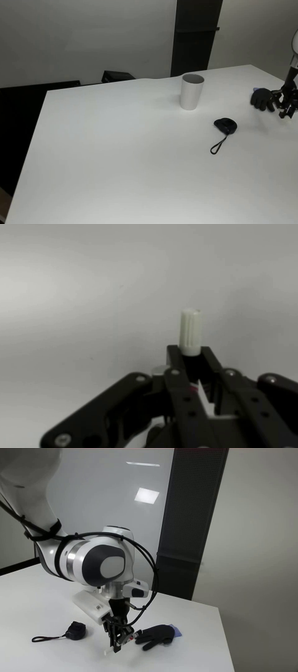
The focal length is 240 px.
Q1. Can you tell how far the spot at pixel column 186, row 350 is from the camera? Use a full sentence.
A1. The spot at pixel column 186, row 350 appears at a camera distance of 0.165 m.

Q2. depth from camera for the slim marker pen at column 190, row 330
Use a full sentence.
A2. The camera's distance to the slim marker pen at column 190, row 330 comes out to 0.163 m.

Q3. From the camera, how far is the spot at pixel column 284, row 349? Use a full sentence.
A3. The z-distance from the camera to the spot at pixel column 284, row 349 is 0.227 m.

